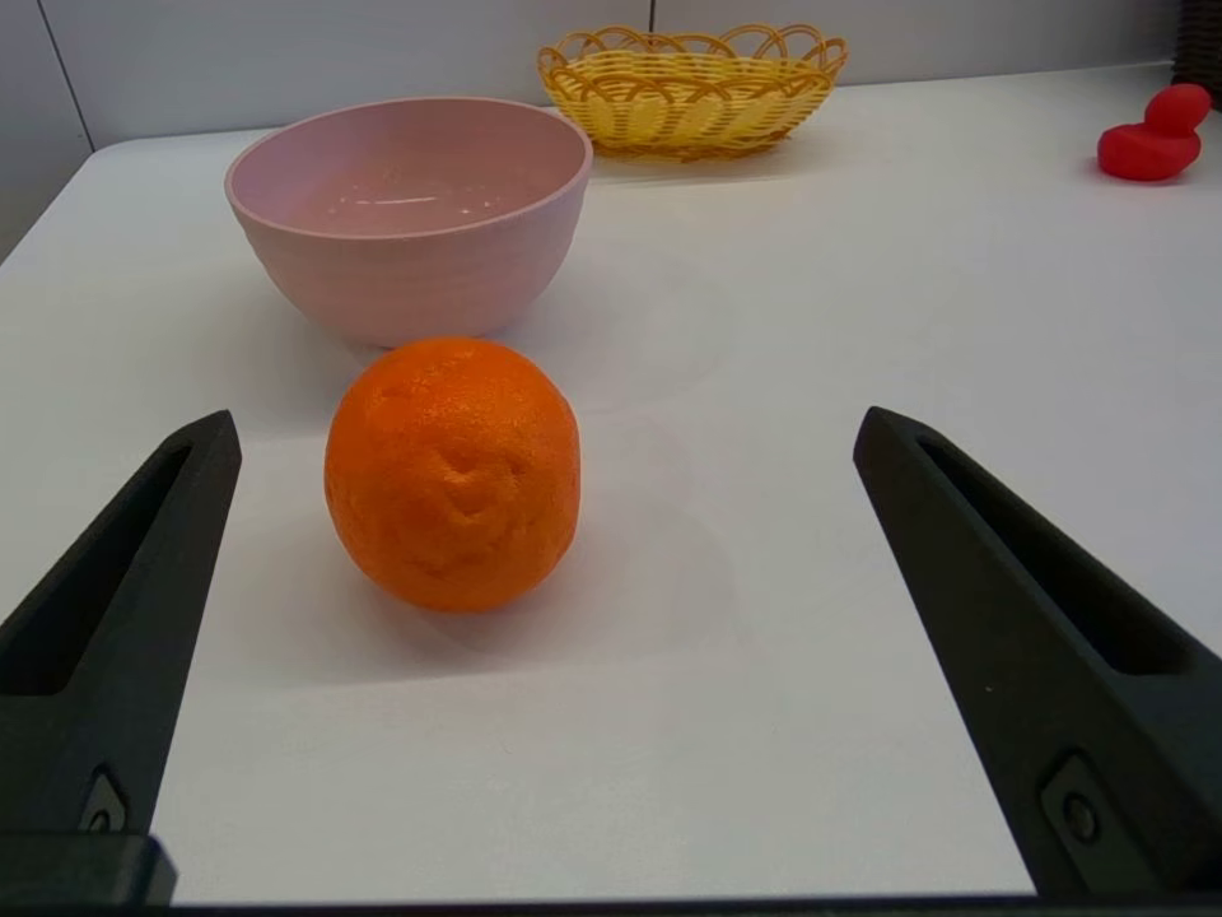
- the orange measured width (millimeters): 70
